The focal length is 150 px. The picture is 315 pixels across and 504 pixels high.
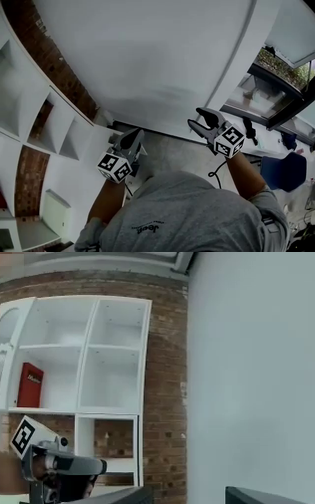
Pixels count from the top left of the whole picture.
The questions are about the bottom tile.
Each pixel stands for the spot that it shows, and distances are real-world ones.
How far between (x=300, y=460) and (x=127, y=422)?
3.057ft

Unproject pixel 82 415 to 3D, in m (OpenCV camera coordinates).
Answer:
(-0.346, 0.157, 0.660)

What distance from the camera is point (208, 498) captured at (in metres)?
0.536

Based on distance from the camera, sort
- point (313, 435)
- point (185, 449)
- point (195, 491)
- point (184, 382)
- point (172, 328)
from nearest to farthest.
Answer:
point (313, 435)
point (195, 491)
point (185, 449)
point (184, 382)
point (172, 328)

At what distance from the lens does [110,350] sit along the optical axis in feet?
2.631

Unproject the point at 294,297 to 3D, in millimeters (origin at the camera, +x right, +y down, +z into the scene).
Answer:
(310, -220, 266)

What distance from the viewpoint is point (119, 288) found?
4.215 ft

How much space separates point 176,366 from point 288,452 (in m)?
0.946

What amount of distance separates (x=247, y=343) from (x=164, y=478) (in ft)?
3.081

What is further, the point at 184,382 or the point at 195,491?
the point at 184,382

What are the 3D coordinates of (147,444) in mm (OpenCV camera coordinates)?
(-75, 433, 938)

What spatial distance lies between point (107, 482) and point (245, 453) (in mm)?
887

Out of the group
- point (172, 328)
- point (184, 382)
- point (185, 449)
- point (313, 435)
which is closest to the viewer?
point (313, 435)

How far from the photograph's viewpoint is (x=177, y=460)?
918 millimetres

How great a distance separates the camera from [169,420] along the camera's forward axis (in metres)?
0.998

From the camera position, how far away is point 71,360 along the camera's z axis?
2.995ft

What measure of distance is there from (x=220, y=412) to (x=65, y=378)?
920 millimetres

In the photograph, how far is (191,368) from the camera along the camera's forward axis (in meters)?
1.024

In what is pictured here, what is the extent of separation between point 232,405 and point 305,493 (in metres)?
0.359

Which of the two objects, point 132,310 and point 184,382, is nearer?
point 132,310

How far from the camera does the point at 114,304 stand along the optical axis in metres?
0.903

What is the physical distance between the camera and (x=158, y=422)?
0.988m

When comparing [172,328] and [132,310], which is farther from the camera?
[172,328]
